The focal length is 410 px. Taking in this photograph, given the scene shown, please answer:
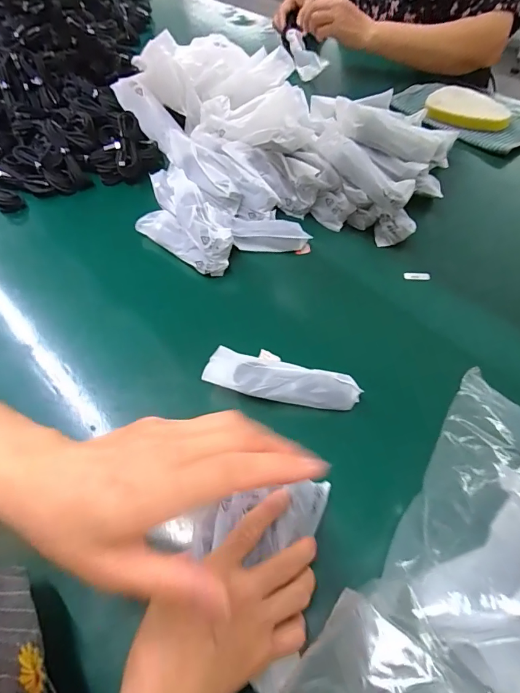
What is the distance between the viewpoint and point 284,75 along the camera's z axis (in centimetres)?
69.8

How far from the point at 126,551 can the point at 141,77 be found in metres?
0.800

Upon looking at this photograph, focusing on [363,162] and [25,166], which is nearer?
[363,162]

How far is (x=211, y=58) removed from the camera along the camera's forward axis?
70.6 cm

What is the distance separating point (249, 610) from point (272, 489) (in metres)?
0.087

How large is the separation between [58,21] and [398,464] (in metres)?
1.017

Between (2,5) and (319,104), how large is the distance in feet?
3.652

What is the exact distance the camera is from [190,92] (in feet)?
2.330

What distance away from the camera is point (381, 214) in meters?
0.552

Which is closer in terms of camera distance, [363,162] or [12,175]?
[363,162]

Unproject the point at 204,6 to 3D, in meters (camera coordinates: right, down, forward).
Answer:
(-0.148, -0.916, 1.102)

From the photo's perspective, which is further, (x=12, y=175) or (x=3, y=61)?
(x=3, y=61)

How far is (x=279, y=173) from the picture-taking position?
1.924 ft

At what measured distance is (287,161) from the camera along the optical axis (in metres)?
0.588

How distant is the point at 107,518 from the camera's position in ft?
0.606

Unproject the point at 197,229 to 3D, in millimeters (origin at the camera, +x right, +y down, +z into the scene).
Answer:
(-81, -151, 528)

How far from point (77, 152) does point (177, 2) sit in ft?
2.524

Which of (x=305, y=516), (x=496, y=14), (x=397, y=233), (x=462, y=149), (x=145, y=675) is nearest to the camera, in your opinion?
(x=145, y=675)

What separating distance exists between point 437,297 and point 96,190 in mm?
547

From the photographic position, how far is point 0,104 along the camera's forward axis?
2.429 feet

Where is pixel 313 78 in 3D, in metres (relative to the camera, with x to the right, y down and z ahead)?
(0.107, -0.541, 0.824)

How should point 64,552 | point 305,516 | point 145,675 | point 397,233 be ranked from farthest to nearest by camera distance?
1. point 397,233
2. point 305,516
3. point 145,675
4. point 64,552

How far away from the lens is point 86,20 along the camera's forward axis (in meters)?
0.858
